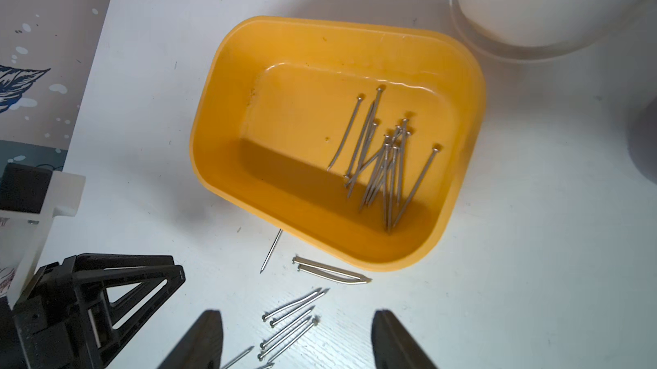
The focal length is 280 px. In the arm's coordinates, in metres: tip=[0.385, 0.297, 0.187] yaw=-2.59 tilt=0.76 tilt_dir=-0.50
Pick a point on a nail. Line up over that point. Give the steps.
Nail: pixel (358, 96)
Where the gripper would land: (364, 272)
Error right in the image ~ -0.012 m
Error up in the image ~ 0.146 m
Image right, in the arm's axes = (cos(yaw), sin(yaw)) = (cos(-2.59), sin(-2.59)) = (-0.852, -0.524)
Image up, in the arm's axes = (-sin(yaw), cos(yaw)) = (0.524, -0.852)
Move = error right * image right + error up * image up = -0.012 * (-0.852, -0.524) + 0.146 * (0.524, -0.852) = (0.087, -0.118) m
Target = tip + move = (0.385, 0.297) + (0.087, -0.118) = (0.472, 0.179) m
Length of the move = sqrt(0.087**2 + (-0.118)**2) = 0.147 m
Already lined up (within 0.02 m)? 0.147 >= 0.02, so no
